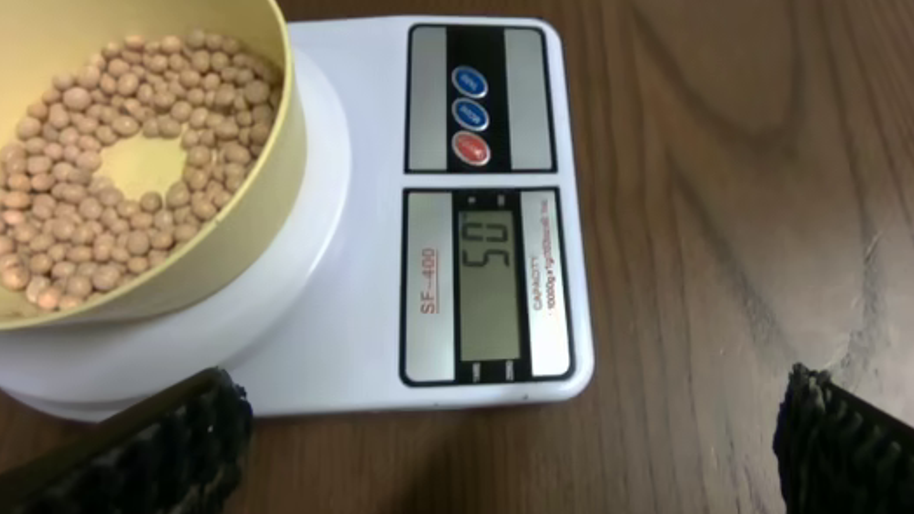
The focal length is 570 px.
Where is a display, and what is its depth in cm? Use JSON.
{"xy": [485, 234], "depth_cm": 19.8}
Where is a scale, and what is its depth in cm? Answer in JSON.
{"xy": [407, 302], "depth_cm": 18.6}
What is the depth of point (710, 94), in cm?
24.0
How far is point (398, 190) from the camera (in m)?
0.20
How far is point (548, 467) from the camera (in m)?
0.18
